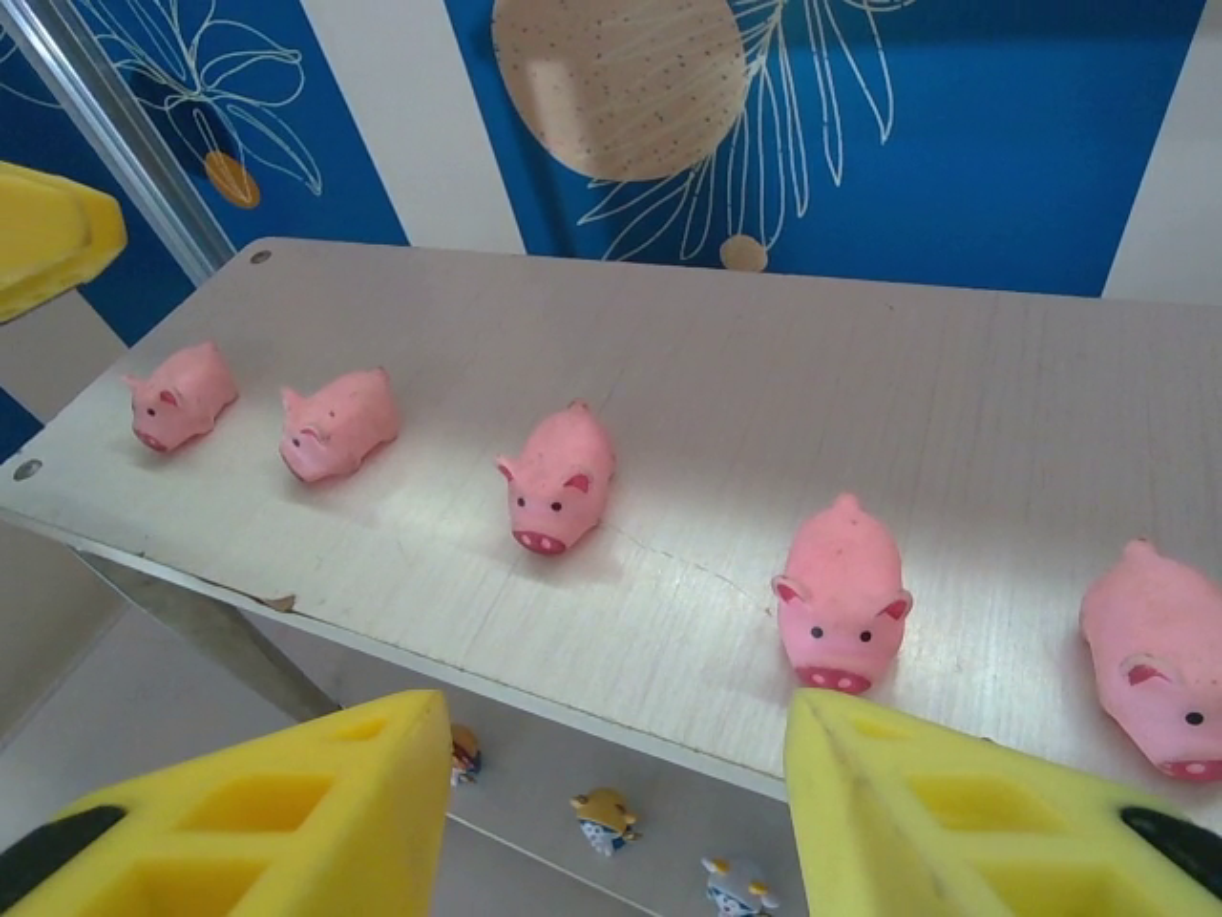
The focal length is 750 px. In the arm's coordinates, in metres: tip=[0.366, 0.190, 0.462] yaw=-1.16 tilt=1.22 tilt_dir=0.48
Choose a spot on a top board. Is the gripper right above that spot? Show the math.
Top board: at (762, 363)
Spot straight below the gripper: (699, 909)
Error right in the picture ~ 0.037 m
Error up in the picture ~ 0.175 m
Picture right, in the arm's axes = (cos(yaw), sin(yaw)) = (cos(-1.16), sin(-1.16)) = (0.399, -0.917)
Picture up, in the arm's axes = (-sin(yaw), cos(yaw)) = (0.917, 0.399)
Move = error right * picture right + error up * picture up = 0.037 * (0.399, -0.917) + 0.175 * (0.917, 0.399) = (0.175, 0.036) m
New position = tip + move = (0.366, 0.190) + (0.175, 0.036) = (0.541, 0.226) m
Distance to move = sqrt(0.175**2 + 0.036**2) = 0.179 m
Lined up (within 0.02 m)? 0.179 >= 0.02, so no
